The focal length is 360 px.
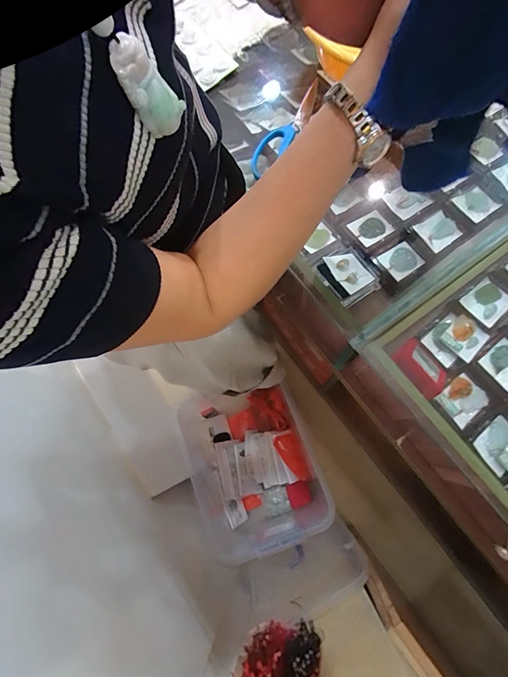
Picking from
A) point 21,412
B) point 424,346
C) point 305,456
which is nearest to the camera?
point 424,346

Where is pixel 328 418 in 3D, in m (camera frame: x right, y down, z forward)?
(0.273, 0.294, 1.328)

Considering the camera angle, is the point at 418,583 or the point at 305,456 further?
the point at 418,583

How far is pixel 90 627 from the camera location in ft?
1.64

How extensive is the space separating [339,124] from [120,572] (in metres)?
0.71

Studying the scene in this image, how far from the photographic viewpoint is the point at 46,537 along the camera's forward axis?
0.53 meters

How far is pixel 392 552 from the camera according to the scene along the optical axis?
181.0 centimetres

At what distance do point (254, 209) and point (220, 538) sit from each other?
93.8 cm

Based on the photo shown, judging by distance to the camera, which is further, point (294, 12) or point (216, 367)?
point (216, 367)

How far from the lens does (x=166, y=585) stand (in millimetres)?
708

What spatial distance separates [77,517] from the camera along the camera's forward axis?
611mm

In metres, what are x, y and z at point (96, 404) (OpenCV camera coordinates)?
(-0.416, 0.174, 0.954)

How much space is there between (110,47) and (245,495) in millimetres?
1160

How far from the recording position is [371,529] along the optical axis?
6.293ft

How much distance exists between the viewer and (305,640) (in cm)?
62.5

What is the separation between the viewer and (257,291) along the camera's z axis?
29.8 cm

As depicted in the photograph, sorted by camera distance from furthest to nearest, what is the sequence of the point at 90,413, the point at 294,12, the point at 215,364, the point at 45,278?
the point at 90,413
the point at 215,364
the point at 294,12
the point at 45,278

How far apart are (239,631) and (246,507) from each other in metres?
0.34

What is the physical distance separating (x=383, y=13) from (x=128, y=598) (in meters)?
0.78

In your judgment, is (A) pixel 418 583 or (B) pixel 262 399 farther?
(A) pixel 418 583

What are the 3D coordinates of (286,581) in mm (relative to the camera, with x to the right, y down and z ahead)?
(83, 620, 922)

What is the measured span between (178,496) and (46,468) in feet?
1.50

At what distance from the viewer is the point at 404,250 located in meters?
0.56
